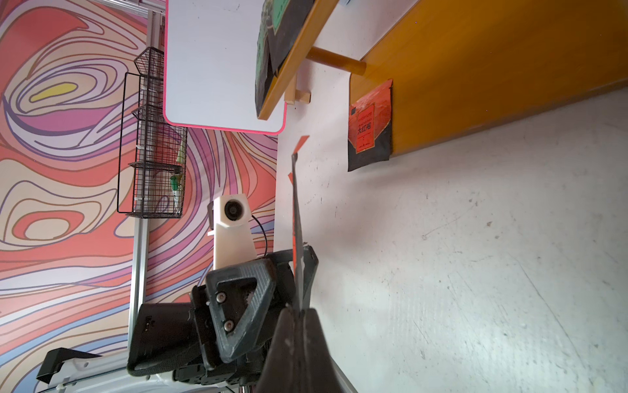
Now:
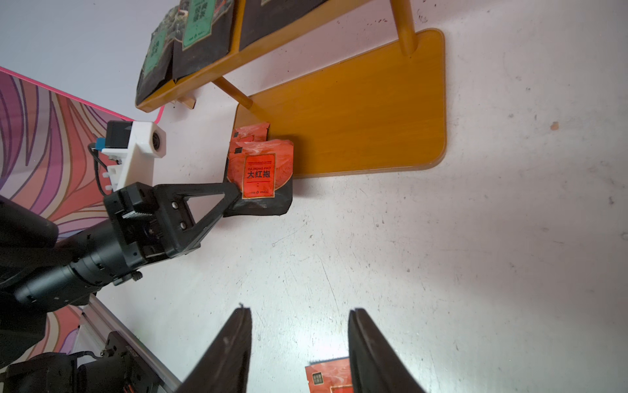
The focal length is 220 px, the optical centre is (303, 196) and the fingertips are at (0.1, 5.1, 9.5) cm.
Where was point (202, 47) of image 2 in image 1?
[290, 15]
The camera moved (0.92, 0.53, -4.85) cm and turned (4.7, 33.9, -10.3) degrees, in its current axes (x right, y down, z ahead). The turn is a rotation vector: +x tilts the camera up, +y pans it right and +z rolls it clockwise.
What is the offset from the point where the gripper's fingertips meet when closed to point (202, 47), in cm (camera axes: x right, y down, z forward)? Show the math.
Match in image 1: (290, 15)
Lens distortion: small
Without the rotation = (290, 15) rotated by (-4.7, -33.9, 10.3) degrees = (183, 2)
Disparity in y = 2 - 47 = -45 px
Pixels from centre = 2 - 196 = -194 px
Depth = (focal length * move down - pixels from centre * move ahead) / disparity = (220 * 0.53 - (-194) * (-4.85)) / (-45) = (116.6 - 940.9) / (-45) = -824.3 / (-45) = 18.3 cm
Right of the camera ≈ -8.4 cm
Down from the camera ≈ -11.5 cm
Offset = (right, down, depth) - fingertips = (-8.4, -11.5, 18.3) - (0.1, 5.1, 9.5) = (-8.5, -16.6, 8.8) cm
Between the fingers? no
